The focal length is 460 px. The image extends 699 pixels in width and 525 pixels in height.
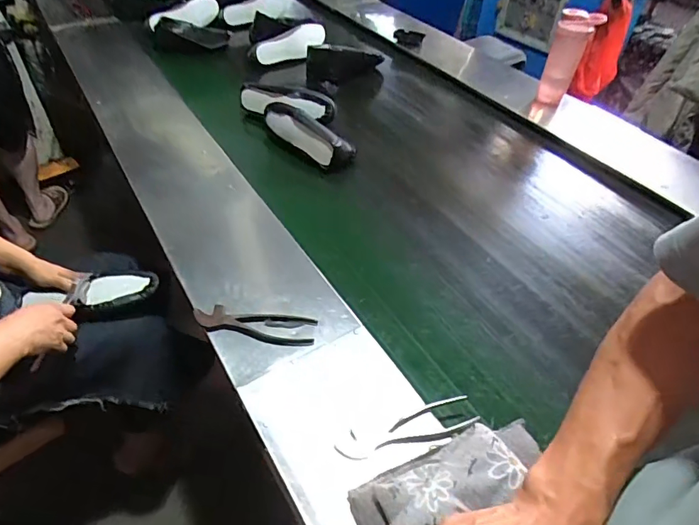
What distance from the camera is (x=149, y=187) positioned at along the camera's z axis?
997mm

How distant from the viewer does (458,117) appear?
4.239ft

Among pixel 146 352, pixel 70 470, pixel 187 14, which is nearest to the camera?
pixel 146 352

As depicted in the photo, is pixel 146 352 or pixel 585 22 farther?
pixel 585 22

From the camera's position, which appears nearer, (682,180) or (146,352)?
(146,352)

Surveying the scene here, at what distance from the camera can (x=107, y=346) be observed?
2.927 feet

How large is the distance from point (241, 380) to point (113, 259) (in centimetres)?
60.4

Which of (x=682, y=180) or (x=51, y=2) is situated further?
(x=51, y=2)

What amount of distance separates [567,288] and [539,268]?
0.064 m

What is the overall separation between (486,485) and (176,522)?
3.099 feet

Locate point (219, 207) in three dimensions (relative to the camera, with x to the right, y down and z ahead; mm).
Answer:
(-265, -111, 942)

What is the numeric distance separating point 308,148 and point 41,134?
5.429 feet

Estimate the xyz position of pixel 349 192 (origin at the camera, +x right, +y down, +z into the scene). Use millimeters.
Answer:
(-1, -153, 1018)

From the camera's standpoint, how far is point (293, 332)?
2.406 feet

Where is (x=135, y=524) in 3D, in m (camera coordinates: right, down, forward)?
(-0.536, 0.657, 1.133)

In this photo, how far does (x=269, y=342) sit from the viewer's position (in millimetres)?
718

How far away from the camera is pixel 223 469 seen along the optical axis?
1.208 meters

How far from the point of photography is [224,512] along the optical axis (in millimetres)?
1170

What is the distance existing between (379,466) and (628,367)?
329 millimetres

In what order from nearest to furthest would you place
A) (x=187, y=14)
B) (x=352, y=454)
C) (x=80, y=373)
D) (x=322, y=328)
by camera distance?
(x=352, y=454) < (x=322, y=328) < (x=80, y=373) < (x=187, y=14)

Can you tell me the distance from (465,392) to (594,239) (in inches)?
18.87

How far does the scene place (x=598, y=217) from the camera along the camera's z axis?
101.5cm

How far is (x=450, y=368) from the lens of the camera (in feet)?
2.429
